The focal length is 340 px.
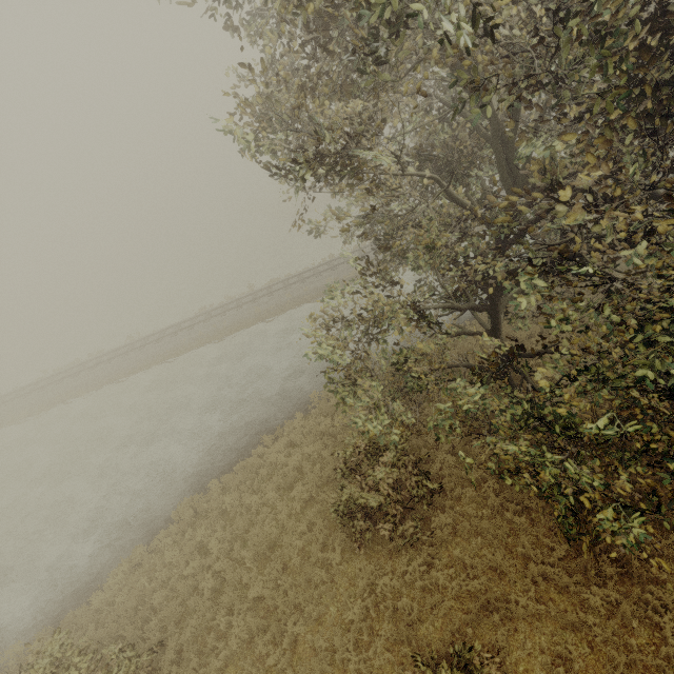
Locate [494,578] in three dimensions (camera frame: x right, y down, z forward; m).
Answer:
(3.88, 5.96, 8.31)

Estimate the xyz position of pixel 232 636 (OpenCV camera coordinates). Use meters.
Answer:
(-2.74, 7.82, 8.80)

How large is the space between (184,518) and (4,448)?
20.3 metres

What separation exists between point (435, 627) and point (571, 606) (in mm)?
3110

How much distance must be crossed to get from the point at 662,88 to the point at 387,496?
9461 mm

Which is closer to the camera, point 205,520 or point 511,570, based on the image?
point 511,570

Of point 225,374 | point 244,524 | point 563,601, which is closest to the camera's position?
point 563,601

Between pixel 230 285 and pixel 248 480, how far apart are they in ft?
89.1

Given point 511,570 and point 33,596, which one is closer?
point 511,570

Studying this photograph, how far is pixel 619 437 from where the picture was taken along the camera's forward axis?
7789mm

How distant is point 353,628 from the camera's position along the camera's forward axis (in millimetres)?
8336

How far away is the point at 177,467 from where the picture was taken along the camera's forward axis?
52.0ft

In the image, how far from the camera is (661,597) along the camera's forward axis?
282 inches

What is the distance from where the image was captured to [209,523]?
489 inches

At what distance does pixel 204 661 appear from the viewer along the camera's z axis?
8.98m

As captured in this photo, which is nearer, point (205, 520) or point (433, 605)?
point (433, 605)

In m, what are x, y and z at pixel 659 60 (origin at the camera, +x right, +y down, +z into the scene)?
(3.95, -3.38, 4.12)

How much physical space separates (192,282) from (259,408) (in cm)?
3154

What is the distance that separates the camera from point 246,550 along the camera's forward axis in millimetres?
11062

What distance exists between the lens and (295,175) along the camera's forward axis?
596 cm

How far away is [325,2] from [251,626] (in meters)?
13.5

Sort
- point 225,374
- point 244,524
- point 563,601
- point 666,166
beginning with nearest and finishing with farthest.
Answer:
point 666,166, point 563,601, point 244,524, point 225,374
